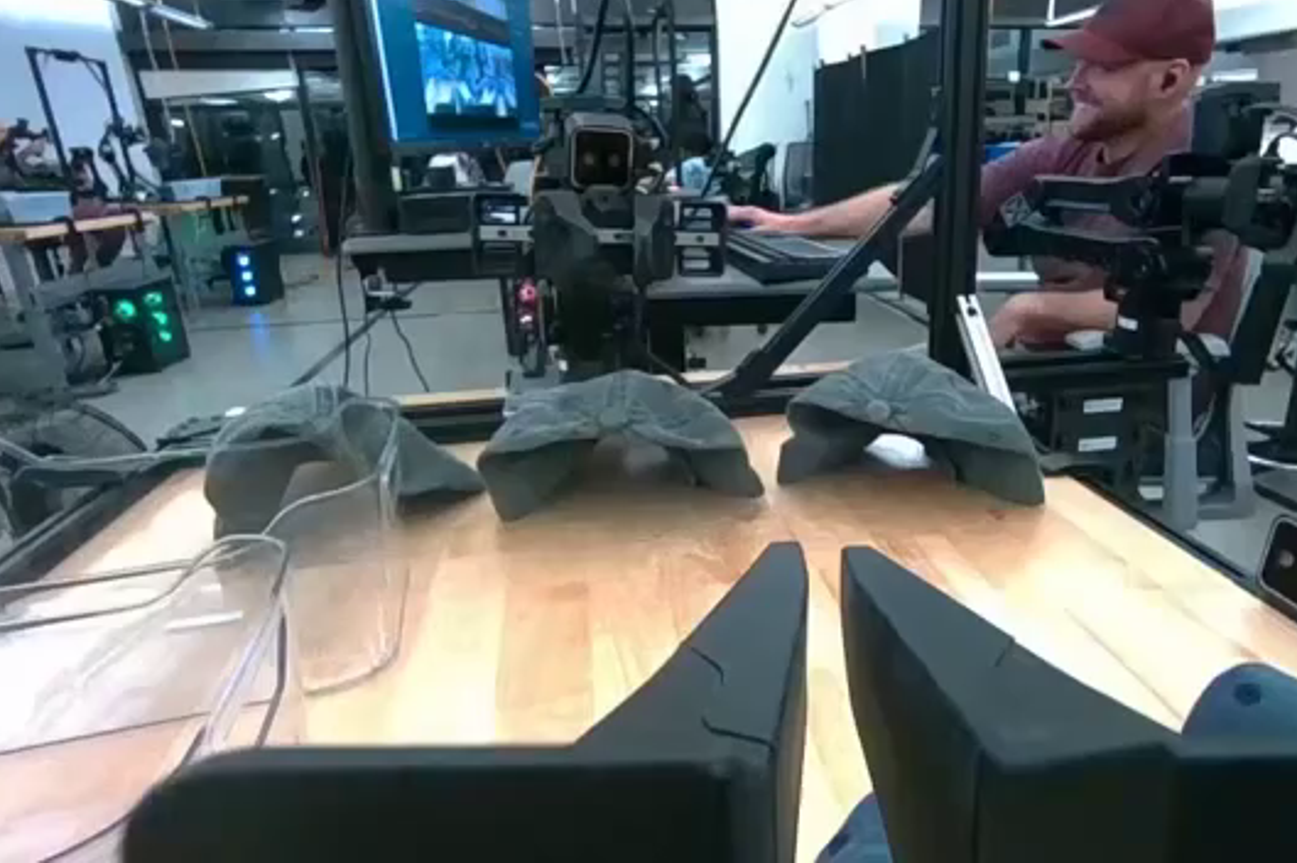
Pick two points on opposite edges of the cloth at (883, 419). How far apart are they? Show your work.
Actual size: about 16.5 cm
Edge pixels: (788, 411), (1025, 433)
Size in the image = sqrt((1025 - 788)^2 + (433 - 411)^2) = 238 px
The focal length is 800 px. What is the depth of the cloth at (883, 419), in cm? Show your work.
Depth = focal length * actual size / size in the image = 800 * 16.5 / 238 = 55.5 cm
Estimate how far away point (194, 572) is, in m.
0.477
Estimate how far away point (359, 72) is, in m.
1.050
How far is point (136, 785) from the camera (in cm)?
33.1
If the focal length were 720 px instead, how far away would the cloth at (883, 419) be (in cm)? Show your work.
Depth = focal length * actual size / size in the image = 720 * 16.5 / 238 = 49.9 cm
